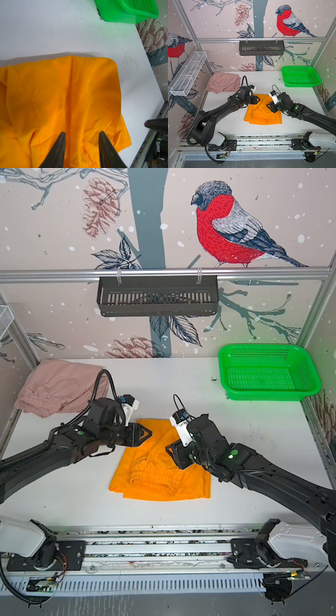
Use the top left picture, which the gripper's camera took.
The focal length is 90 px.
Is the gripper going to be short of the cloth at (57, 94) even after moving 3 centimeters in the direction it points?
yes
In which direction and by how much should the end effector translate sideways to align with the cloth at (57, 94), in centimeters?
4.2 centimeters to the left
